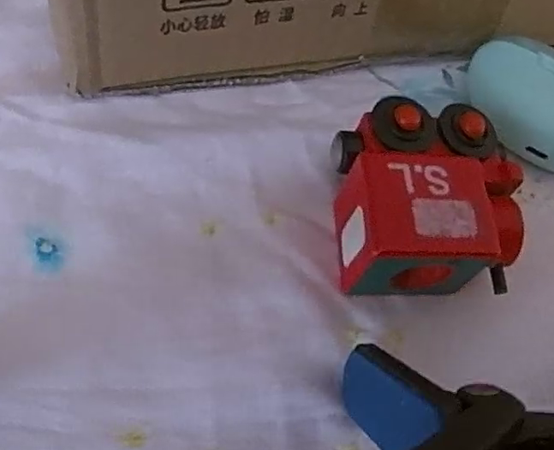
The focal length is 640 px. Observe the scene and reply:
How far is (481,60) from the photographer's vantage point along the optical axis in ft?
0.679

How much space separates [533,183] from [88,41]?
0.149 meters

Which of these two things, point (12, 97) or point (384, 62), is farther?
point (384, 62)

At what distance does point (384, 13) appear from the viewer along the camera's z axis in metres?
0.194

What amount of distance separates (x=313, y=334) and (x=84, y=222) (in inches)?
2.65

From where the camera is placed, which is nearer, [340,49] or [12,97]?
[12,97]

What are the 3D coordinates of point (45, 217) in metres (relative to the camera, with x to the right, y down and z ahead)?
(-0.062, -0.002, 0.163)

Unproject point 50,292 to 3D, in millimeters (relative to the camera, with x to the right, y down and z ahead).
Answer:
(-56, 17, 153)

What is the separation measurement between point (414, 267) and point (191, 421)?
65 mm

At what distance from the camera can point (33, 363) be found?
5.61 inches

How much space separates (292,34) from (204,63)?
0.029m

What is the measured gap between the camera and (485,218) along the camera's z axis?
0.518 ft

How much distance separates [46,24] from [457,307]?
6.31 inches

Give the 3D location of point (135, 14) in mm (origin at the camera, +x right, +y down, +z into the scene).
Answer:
(-37, -57, 163)

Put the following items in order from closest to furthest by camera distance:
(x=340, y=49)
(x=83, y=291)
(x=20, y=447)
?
(x=20, y=447)
(x=83, y=291)
(x=340, y=49)

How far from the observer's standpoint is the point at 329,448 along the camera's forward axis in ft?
0.482

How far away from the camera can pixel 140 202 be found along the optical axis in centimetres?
17.2

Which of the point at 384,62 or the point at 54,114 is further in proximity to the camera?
the point at 384,62

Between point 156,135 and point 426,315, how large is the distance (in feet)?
0.305

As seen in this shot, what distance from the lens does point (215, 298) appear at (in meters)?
0.162

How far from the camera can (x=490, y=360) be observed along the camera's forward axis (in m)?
0.167

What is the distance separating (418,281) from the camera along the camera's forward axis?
6.45 inches

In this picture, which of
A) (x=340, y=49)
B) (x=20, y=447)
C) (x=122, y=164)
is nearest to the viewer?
(x=20, y=447)
